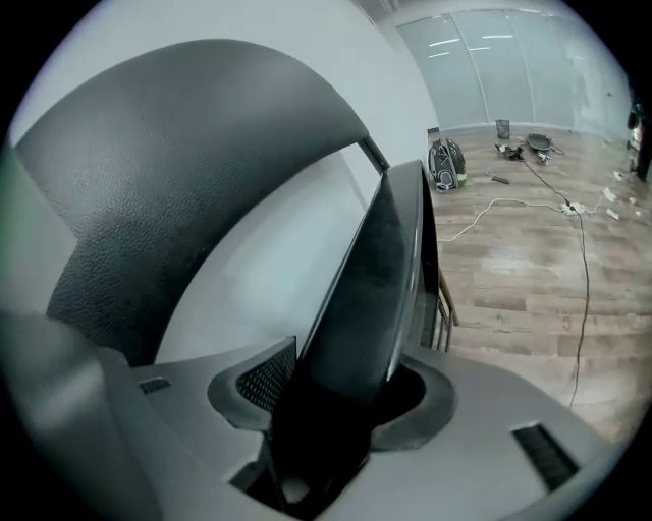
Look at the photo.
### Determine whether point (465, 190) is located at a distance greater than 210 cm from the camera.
no

